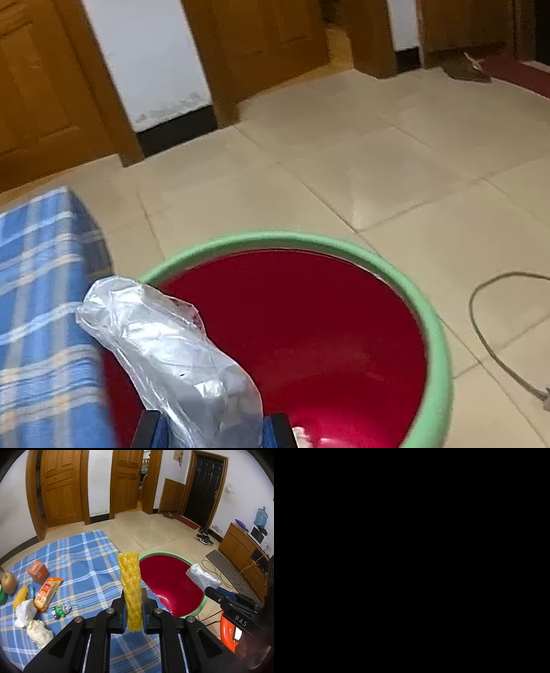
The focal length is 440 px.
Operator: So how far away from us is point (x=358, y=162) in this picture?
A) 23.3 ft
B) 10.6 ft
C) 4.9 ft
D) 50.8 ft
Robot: C
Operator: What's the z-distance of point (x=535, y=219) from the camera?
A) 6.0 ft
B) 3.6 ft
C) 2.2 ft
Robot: B
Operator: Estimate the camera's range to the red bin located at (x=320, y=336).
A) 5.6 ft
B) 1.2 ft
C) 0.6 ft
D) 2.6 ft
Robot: B
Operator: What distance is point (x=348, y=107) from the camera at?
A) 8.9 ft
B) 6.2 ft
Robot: B
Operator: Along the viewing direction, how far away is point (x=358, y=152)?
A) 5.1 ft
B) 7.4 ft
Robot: A
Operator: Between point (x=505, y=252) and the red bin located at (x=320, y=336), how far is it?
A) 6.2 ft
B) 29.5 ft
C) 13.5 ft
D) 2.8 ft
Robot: D
